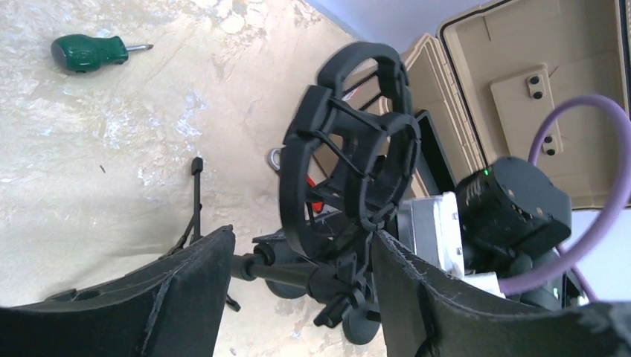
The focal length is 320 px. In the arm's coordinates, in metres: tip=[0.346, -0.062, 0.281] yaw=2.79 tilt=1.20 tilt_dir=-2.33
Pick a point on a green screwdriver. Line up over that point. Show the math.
Green screwdriver: pixel (84, 52)
Going straight down, the gripper lands at: (127, 236)
Error right in the image ≈ -0.063 m
Error up in the image ≈ 0.166 m
Image right, in the arm's axes = (cos(yaw), sin(yaw)) = (cos(2.79), sin(2.79)) = (-0.939, 0.344)
Image up, in the arm's axes = (-sin(yaw), cos(yaw)) = (-0.344, -0.939)
Move = error right × image right + error up × image up = -0.063 × (-0.939, 0.344) + 0.166 × (-0.344, -0.939) = (0.002, -0.178) m
Goal = tip + move = (0.346, -0.062) + (0.002, -0.178) = (0.348, -0.240) m
Length of the move = √(0.002² + (-0.178)²) = 0.178 m
Lined up before moving (within 0.02 m)? 0.178 ≥ 0.02, so no
